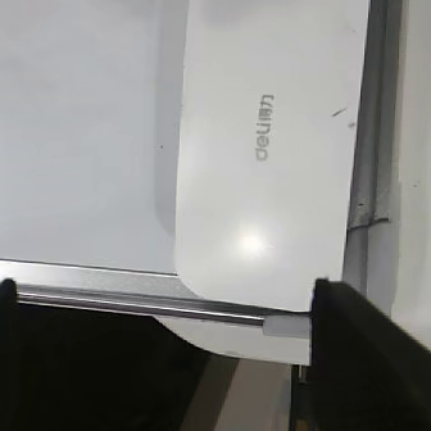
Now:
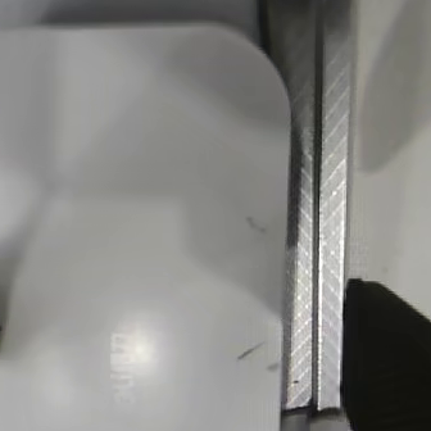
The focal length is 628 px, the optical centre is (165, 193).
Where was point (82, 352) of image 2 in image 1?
[242, 111]
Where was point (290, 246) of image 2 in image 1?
[364, 107]
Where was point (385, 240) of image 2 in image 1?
[424, 115]
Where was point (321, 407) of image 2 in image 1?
[376, 217]
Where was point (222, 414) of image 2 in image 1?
[318, 158]
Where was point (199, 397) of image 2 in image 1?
[306, 144]
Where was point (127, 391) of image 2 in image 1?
[264, 139]
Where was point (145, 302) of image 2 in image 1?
[284, 78]
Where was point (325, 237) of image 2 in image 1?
[386, 106]
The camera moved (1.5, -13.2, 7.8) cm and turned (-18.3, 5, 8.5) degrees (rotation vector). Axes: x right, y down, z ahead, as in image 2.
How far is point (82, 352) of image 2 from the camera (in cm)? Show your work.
Same point in image 1: (242, 111)
Lens distortion: small
Without the rotation = (242, 111) rotated by (18.3, -5, -8.5) degrees = (161, -116)
Shift in y = -116 - 352 = -468 px
Pixels from centre = -116 - 193 = -309 px
Depth = (focal length * move down - pixels from centre * move ahead) / shift = (628 * (-13.2) - (-309) * 7.8) / (-468) = (-8289.6 - (-2410.2)) / (-468) = -5879.4 / (-468) = 12.6 cm
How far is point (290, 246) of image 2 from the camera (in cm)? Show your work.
Same point in image 1: (364, 107)
Lens distortion: small
Without the rotation = (364, 107) rotated by (18.3, -5, -8.5) degrees = (291, -137)
Shift in y = -137 - 246 = -383 px
Pixels from centre = -137 - 193 = -330 px
Depth = (focal length * move down - pixels from centre * move ahead) / shift = (628 * (-13.2) - (-330) * 7.8) / (-383) = (-8289.6 - (-2574)) / (-383) = -5715.6 / (-383) = 14.9 cm
